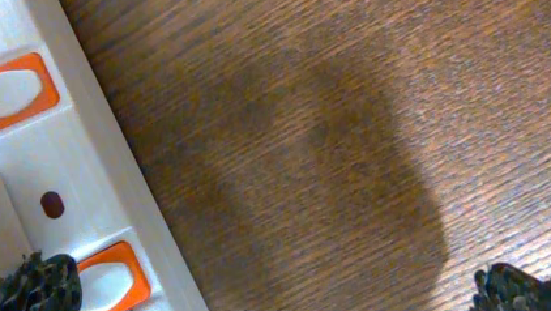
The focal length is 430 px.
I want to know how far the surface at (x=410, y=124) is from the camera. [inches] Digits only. 4.6
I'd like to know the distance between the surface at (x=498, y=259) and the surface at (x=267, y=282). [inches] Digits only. 2.5
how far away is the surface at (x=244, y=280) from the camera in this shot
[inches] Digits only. 5.0
